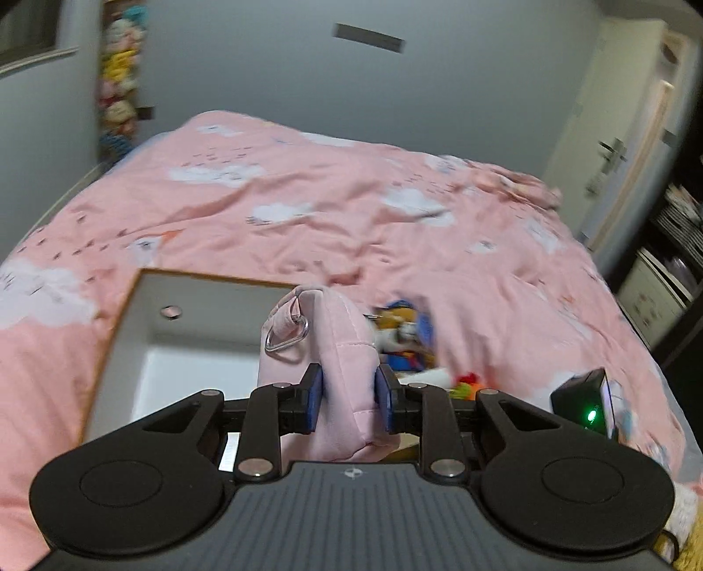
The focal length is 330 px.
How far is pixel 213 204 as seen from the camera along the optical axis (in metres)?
0.604

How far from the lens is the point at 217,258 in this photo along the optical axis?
503mm

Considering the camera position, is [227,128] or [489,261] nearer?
[489,261]

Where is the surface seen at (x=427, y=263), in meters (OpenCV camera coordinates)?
(0.153, -0.062, 0.655)

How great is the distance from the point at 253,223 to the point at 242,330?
0.952 feet

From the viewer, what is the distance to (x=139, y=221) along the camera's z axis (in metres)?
0.508

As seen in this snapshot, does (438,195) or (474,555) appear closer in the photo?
(474,555)

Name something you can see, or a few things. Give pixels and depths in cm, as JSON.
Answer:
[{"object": "open white box", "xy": [131, 308], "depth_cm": 30.3}, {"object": "pink duvet", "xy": [351, 211], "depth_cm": 68.6}, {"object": "soft pink pouch", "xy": [338, 352], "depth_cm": 14.6}]

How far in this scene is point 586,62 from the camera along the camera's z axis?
1.553m

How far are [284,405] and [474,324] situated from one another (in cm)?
36.7

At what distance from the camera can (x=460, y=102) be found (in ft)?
6.105

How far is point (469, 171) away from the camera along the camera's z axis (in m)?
1.145

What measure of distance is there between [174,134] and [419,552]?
1.143 metres

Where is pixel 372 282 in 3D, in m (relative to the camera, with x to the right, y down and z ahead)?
(0.036, -0.020, 0.579)

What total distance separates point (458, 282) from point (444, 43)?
1.976m

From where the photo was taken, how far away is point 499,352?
15.00 inches

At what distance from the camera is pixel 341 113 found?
1.861m
